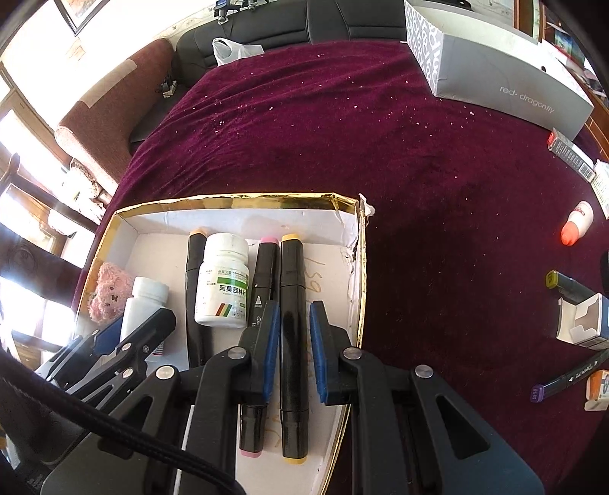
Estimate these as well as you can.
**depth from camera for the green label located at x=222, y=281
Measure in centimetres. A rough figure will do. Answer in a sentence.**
The green label located at x=222, y=281 appears at a camera distance of 13 centimetres.

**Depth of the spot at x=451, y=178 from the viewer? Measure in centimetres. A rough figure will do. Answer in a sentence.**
Along the camera's viewing axis, the spot at x=451, y=178 is 16 centimetres out.

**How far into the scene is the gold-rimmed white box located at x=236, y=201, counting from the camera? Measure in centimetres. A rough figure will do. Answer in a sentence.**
The depth of the gold-rimmed white box located at x=236, y=201 is 15 centimetres.

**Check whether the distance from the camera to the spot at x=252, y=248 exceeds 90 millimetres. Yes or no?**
yes

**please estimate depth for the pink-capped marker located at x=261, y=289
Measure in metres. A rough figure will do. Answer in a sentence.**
The distance between the lens and the pink-capped marker located at x=261, y=289 is 0.14 metres.

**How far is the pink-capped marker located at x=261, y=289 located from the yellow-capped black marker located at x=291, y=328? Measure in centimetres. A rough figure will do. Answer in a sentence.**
The estimated distance from the yellow-capped black marker located at x=291, y=328 to the pink-capped marker located at x=261, y=289 is 3 centimetres.

